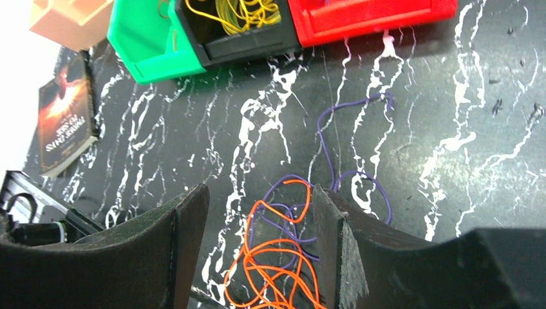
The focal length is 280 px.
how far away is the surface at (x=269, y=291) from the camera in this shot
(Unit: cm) Approx. 25.8 cm.
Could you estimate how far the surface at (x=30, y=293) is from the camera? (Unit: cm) Approx. 4.4 cm.
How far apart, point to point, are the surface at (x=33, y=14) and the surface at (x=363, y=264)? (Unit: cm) Approx. 67.9 cm.
